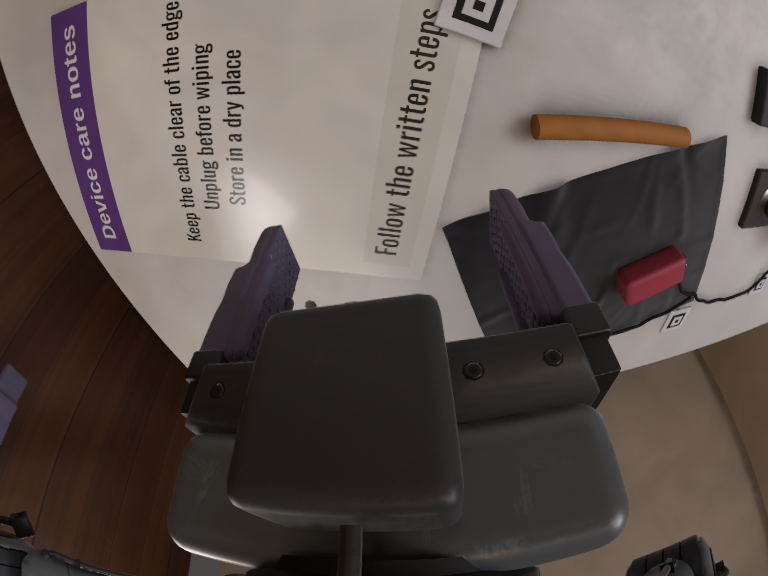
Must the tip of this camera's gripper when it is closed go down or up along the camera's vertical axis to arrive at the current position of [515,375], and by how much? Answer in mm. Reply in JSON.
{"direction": "down", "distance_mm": 44}

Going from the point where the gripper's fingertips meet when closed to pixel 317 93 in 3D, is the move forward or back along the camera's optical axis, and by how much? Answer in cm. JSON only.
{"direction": "forward", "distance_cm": 13.3}

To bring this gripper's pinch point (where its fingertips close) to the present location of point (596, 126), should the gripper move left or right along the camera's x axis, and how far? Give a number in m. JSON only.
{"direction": "right", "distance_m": 0.218}

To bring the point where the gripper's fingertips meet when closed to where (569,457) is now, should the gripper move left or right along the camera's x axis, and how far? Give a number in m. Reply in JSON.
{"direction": "right", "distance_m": 0.031}

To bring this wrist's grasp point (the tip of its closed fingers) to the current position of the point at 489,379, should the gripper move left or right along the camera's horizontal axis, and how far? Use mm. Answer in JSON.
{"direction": "right", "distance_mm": 20}

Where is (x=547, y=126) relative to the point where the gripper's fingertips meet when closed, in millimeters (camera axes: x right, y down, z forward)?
(159, -132, 128)

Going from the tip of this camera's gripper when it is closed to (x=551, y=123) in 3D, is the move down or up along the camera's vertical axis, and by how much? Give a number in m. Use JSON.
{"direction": "up", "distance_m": 0.136}

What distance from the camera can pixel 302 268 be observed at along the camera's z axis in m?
0.444

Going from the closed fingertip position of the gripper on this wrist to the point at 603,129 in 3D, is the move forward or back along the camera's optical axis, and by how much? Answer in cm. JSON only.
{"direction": "forward", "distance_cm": 12.2}

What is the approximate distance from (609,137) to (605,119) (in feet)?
0.065

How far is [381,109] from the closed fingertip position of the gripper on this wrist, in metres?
0.207

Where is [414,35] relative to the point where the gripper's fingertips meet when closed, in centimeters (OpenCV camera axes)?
(2.6, -20.3, 9.4)

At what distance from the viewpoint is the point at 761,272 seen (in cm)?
43.5

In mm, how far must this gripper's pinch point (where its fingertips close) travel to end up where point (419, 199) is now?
230

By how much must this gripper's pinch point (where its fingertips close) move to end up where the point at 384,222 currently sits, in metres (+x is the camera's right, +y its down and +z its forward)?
(-0.001, -0.050, 0.236)

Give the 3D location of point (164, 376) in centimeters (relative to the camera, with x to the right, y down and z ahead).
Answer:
(-59.1, 23.8, 76.8)

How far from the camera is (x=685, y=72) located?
0.761 ft

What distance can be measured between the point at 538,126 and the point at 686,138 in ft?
0.689

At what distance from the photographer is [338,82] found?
0.282 m
